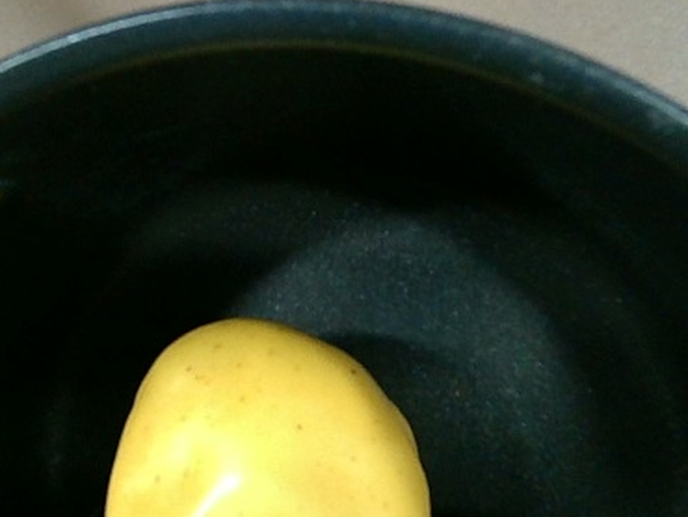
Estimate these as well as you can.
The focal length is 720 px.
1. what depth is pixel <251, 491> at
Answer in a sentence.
Pixel <251, 491> lies at roughly 11 cm from the camera.
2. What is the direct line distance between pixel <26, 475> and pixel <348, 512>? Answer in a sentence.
The Euclidean distance from pixel <26, 475> to pixel <348, 512> measures 9 cm.
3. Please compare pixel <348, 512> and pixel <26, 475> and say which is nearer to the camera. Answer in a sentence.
Pixel <348, 512> and pixel <26, 475> differ in depth, and the closer of them is pixel <348, 512>.
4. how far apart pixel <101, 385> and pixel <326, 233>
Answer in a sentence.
The segment joining pixel <101, 385> and pixel <326, 233> has a length of 6 cm.
